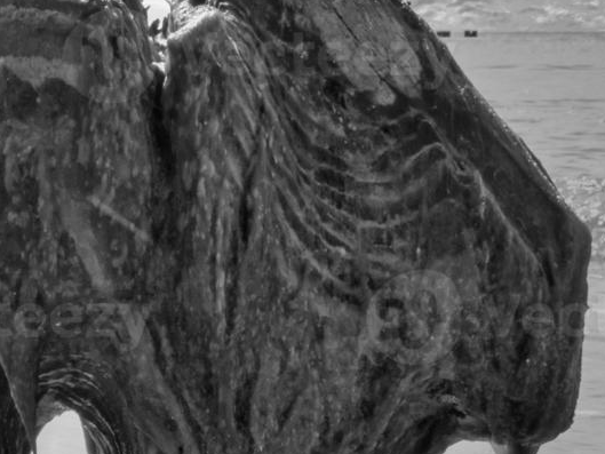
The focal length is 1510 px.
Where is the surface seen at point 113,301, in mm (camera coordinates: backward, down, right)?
(-2440, 120, -307)

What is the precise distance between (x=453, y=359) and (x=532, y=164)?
1.30 feet

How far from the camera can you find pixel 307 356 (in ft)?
8.26

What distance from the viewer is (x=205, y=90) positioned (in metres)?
2.49

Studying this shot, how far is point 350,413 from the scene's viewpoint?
8.41 ft

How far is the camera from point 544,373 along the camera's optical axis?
2649 mm

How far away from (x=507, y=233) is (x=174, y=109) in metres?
0.62

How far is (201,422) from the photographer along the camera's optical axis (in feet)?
8.17

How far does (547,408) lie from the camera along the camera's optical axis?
105 inches

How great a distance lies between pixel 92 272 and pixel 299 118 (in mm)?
471

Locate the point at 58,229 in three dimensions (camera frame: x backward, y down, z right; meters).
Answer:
(-2.41, 0.00, -0.39)

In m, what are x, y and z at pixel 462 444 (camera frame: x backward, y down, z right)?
(-5.56, 0.80, 0.59)

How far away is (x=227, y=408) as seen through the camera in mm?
2483

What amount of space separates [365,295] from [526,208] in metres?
0.36

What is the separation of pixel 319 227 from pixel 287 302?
0.15 meters

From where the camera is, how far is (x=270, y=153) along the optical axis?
2.53 meters

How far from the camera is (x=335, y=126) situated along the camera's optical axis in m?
2.66

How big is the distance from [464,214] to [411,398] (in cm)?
33
